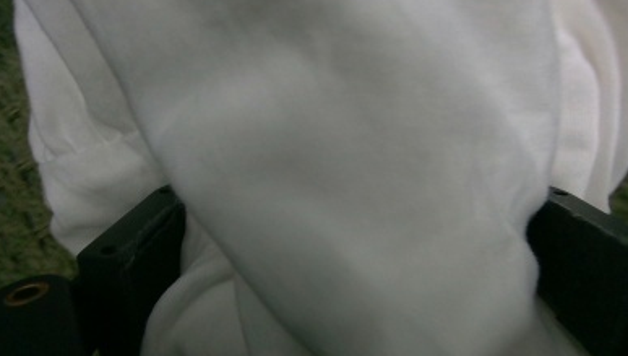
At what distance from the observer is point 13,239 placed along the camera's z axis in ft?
0.495

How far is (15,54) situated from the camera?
161 millimetres

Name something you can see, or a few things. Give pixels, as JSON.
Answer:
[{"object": "crumpled white cloth garment", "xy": [346, 166]}]

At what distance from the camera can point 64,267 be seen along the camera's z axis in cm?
14.9

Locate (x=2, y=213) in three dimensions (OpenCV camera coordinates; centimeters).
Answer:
(-13.3, 1.5, 15.2)

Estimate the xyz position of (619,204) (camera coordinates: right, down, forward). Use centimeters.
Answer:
(12.4, 1.1, 13.9)

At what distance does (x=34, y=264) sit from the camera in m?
0.149

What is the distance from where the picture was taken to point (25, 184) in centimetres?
15.4

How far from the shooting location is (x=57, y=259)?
0.149 meters

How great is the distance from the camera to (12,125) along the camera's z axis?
157 mm

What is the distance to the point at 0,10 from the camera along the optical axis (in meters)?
0.164
